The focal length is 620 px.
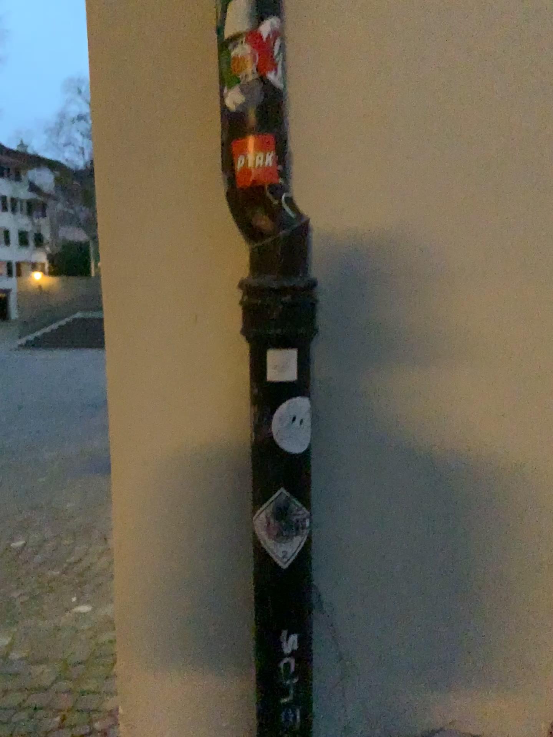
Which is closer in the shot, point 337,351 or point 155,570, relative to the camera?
point 337,351

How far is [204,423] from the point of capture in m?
1.09

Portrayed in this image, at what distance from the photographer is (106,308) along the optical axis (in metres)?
1.10

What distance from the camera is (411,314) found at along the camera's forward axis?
1.03 metres

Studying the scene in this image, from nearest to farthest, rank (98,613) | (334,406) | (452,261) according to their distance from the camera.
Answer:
(452,261) < (334,406) < (98,613)

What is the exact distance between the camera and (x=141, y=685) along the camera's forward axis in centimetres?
117

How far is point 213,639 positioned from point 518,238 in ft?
2.92

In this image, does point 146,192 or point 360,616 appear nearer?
point 146,192

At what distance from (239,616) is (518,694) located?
515 millimetres

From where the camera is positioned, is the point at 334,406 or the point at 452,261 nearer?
the point at 452,261

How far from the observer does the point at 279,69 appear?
0.93 m

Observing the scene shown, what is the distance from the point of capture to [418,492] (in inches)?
42.2

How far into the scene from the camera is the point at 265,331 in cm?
95

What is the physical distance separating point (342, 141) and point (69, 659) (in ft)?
8.08

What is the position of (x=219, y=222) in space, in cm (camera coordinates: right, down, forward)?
(-10, -24, 104)

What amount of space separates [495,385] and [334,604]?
0.49 metres

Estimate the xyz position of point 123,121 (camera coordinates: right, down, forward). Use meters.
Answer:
(-0.25, -0.40, 1.03)

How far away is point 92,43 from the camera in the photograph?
1024 mm

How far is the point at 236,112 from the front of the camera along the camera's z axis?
3.01 ft

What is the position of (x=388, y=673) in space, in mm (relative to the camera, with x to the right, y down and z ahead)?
(209, 577, 1134)

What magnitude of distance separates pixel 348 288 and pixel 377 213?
13 cm

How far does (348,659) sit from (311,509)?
0.98ft

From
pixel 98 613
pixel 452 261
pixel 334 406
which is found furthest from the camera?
pixel 98 613
